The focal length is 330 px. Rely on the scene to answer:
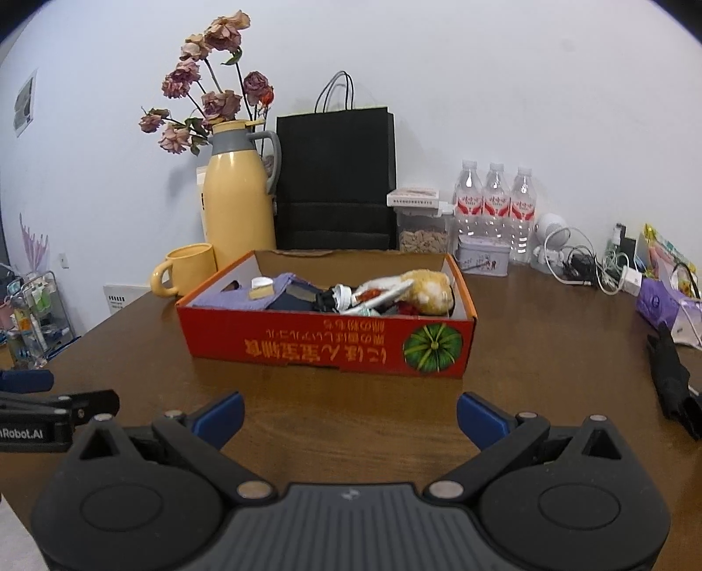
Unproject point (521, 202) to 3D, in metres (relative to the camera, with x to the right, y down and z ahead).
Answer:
(0.370, -0.248, 0.609)

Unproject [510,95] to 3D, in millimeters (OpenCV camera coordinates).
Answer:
(358, -496, 544)

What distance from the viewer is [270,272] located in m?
0.552

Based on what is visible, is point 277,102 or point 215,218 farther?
point 277,102

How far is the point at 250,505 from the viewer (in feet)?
0.168

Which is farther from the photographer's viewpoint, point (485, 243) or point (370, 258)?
point (485, 243)

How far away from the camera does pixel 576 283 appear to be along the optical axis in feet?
1.884

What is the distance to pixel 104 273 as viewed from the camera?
1.100 m

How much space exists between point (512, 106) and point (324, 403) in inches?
28.43

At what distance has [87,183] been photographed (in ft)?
3.033

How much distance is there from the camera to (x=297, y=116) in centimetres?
59.9

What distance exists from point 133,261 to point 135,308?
694 mm

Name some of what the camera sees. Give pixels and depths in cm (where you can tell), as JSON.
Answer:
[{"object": "small tin", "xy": [483, 259], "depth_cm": 60.4}, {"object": "clear jar", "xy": [422, 228]}]

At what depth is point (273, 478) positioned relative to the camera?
0.223 meters

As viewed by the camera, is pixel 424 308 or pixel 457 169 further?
pixel 457 169

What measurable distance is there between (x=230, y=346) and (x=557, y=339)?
1.395ft

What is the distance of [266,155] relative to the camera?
64.8 centimetres

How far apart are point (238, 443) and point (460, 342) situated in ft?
0.727
